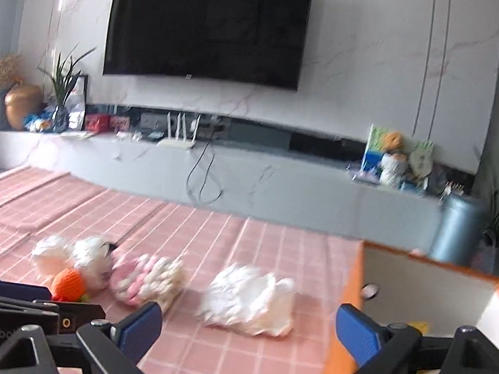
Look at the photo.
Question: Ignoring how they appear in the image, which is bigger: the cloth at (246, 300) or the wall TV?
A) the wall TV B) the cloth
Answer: A

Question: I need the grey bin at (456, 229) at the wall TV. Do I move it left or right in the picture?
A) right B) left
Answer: B

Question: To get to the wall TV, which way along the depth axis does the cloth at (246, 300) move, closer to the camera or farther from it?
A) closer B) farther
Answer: B

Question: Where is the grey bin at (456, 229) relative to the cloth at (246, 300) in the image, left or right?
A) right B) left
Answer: A

